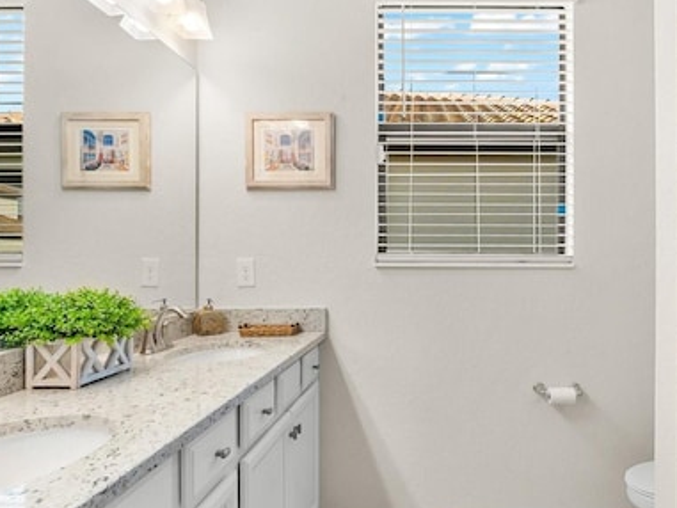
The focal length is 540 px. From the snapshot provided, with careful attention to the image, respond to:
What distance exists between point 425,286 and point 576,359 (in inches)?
29.2

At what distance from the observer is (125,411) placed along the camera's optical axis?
1262 millimetres

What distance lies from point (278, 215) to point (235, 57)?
0.73 meters

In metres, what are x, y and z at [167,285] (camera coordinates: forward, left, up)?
(2.29, 0.67, -0.12)

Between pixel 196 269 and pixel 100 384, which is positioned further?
pixel 196 269

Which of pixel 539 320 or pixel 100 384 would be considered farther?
pixel 539 320

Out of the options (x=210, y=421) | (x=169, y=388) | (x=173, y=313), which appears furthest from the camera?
(x=173, y=313)

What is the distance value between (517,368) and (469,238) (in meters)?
0.61

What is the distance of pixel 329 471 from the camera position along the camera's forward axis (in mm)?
2436

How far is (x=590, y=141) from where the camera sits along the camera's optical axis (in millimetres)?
2262

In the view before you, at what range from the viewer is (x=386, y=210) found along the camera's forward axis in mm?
2429

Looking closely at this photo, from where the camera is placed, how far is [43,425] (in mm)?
1210

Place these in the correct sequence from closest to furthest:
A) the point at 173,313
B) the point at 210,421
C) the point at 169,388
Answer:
the point at 210,421, the point at 169,388, the point at 173,313

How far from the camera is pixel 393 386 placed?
94.3 inches

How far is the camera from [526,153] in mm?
2341

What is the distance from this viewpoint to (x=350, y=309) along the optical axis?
7.93 feet

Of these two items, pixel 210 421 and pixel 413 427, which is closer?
pixel 210 421

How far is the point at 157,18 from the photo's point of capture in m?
2.20

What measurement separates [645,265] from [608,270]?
169mm

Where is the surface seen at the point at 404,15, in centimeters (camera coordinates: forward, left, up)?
(239, -30, 107)

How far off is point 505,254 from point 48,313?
171cm

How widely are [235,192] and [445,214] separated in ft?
3.09

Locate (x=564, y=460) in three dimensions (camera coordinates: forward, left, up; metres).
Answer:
(2.30, -1.00, -0.92)
